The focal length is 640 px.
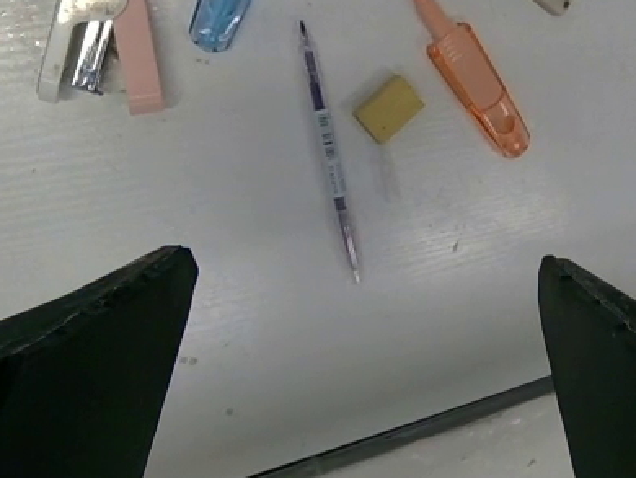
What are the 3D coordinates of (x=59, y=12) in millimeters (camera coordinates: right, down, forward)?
(-109, -96, 277)

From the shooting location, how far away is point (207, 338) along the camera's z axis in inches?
14.26

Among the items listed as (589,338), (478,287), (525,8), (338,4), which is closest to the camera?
(589,338)

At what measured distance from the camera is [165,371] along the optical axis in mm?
143

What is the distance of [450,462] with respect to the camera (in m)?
0.418

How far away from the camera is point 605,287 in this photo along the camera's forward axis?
0.369 ft

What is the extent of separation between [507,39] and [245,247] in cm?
18.7

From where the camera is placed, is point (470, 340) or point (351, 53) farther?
point (470, 340)

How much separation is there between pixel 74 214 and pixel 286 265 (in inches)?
4.32

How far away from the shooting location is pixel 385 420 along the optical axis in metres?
0.404

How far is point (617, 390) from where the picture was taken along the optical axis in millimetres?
95

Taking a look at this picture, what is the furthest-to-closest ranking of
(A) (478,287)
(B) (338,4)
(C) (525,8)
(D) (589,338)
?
(A) (478,287)
(C) (525,8)
(B) (338,4)
(D) (589,338)

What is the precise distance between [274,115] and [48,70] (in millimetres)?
106

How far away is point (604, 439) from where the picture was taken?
10.2 cm

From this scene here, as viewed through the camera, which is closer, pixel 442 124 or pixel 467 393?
pixel 442 124

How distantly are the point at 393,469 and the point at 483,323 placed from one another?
10.7 centimetres

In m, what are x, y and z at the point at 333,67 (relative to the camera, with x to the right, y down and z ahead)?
(0.008, -0.090, 0.332)

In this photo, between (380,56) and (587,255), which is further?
(587,255)

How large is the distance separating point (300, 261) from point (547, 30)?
0.635ft

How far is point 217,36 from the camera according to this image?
1.008 ft

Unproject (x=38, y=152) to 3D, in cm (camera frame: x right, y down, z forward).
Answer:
(-13.1, -4.1, 31.5)

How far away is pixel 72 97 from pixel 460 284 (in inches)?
9.31

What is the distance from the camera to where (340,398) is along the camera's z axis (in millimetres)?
392
